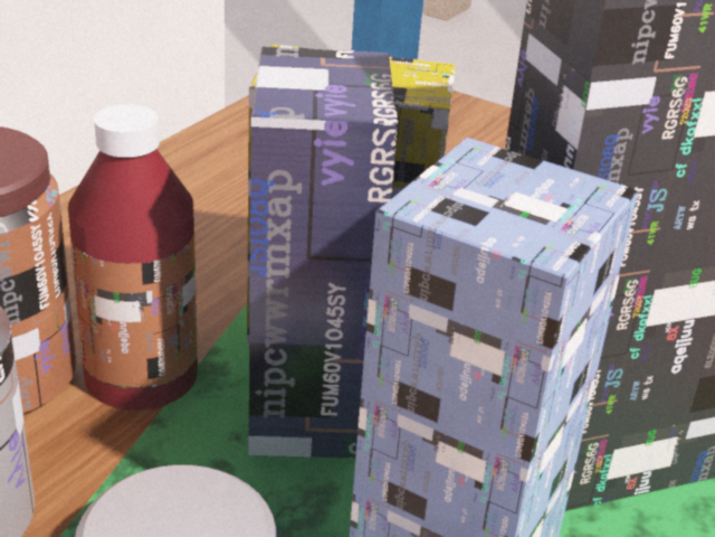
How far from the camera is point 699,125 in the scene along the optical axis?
42.9 centimetres

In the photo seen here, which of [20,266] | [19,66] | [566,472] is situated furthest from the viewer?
[19,66]

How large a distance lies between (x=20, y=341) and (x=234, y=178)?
0.287 metres

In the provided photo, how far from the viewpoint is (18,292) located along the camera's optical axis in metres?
0.526

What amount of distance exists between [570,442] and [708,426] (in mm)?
122

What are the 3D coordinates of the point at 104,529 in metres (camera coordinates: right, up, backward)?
(-0.107, -0.110, -0.461)

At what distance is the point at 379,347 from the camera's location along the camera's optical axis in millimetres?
407

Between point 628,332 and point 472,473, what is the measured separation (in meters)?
0.114

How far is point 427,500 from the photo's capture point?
1.413ft

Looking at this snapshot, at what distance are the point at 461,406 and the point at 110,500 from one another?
17.3 cm

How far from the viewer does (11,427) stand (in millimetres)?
466

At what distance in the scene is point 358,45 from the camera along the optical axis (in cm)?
210.7

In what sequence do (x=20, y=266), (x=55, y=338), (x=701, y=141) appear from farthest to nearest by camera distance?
(x=55, y=338) > (x=20, y=266) > (x=701, y=141)

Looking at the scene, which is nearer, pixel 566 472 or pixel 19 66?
pixel 566 472

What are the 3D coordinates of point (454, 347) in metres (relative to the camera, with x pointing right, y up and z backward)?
(0.034, -0.028, -0.388)

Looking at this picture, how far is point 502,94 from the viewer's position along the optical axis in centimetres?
258.3

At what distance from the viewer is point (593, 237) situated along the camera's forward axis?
1.217ft

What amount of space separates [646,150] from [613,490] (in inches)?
7.57

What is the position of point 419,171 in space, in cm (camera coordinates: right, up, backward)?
(3.2, 4.9, -55.7)

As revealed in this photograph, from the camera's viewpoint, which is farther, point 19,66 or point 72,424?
point 19,66

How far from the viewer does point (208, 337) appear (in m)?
0.636

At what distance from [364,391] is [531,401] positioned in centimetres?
7.1

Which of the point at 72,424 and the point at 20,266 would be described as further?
the point at 72,424
